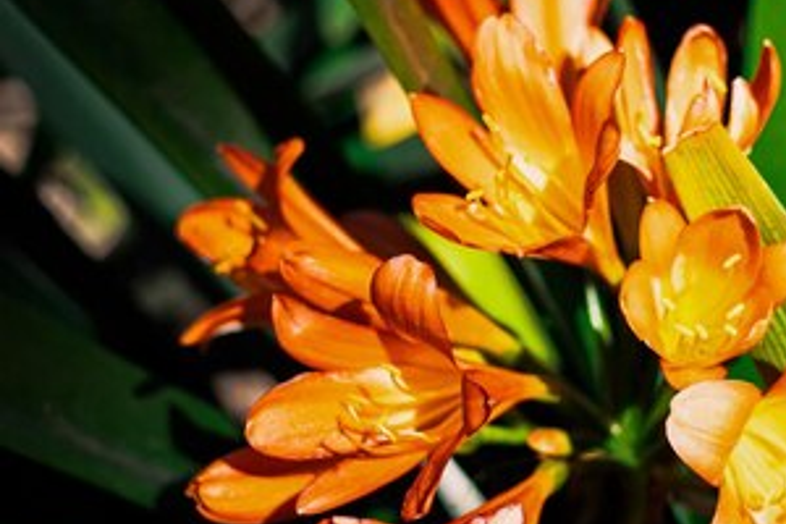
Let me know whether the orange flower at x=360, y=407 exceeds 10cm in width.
No
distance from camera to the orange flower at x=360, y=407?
46.3cm
